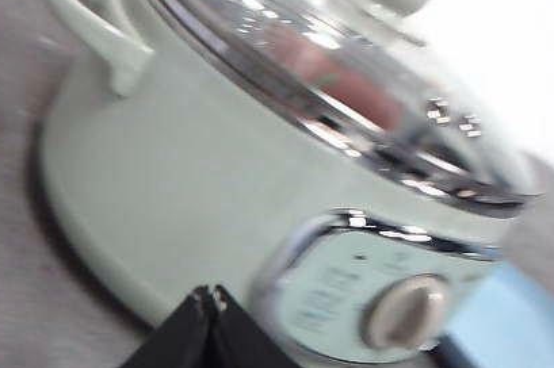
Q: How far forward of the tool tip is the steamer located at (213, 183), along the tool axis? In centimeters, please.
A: 11.6cm
